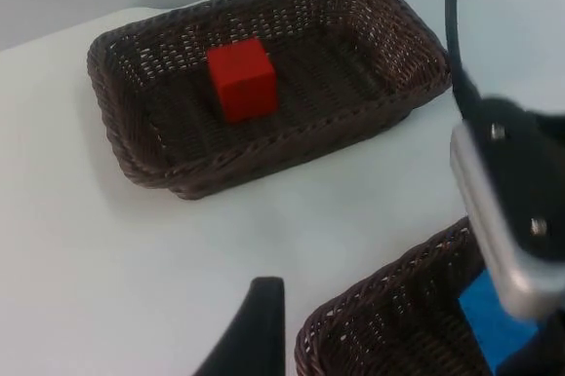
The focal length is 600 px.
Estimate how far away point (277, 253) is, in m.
0.481
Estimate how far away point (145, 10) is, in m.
0.678
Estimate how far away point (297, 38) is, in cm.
61.2
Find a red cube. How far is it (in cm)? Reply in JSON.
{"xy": [242, 80], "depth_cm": 50.8}
